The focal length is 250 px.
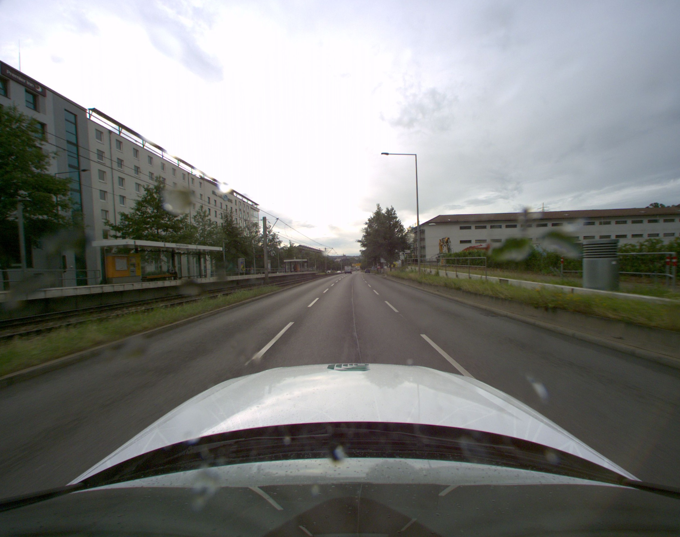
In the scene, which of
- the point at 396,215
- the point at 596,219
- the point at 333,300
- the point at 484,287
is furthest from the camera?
the point at 596,219

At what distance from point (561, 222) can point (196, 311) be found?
7716cm

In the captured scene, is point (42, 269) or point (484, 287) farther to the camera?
point (42, 269)

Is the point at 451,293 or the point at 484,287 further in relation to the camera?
the point at 451,293

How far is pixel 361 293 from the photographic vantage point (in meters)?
16.3

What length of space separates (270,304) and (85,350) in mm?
6979

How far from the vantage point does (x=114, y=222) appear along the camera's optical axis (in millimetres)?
36527

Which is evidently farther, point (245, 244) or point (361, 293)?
point (245, 244)

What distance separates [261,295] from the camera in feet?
46.0

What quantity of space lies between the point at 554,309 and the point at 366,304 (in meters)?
6.36

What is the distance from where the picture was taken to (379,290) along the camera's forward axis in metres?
18.3

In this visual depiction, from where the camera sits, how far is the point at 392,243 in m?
41.6

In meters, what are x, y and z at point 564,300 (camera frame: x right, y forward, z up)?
(5.56, 6.44, -0.84)

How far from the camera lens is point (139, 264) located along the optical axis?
713 inches

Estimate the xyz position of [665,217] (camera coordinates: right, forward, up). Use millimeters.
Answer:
(75855, 60159, 11510)

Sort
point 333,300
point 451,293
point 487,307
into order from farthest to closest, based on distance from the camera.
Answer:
1. point 451,293
2. point 333,300
3. point 487,307

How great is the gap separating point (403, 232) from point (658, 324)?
40578 mm

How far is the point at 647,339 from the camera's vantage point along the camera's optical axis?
457 centimetres

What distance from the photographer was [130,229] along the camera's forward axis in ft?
115

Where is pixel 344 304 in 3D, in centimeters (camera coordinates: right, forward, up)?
(-2, 1118, -162)

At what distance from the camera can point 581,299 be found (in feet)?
20.0

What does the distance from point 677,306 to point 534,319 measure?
2498mm

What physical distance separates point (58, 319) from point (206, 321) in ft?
21.8
